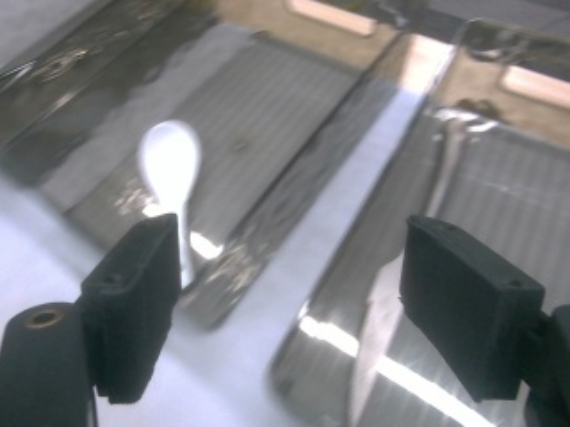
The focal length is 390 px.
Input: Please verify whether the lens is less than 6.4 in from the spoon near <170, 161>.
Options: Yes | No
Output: No
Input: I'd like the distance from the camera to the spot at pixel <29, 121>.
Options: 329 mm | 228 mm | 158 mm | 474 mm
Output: 329 mm
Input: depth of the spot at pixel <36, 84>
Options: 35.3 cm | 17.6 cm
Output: 35.3 cm
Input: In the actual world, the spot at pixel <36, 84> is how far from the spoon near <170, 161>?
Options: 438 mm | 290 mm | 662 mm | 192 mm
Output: 192 mm
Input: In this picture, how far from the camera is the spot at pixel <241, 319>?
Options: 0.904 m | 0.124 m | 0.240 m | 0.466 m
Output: 0.240 m
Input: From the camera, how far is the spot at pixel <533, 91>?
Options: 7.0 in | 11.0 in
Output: 11.0 in
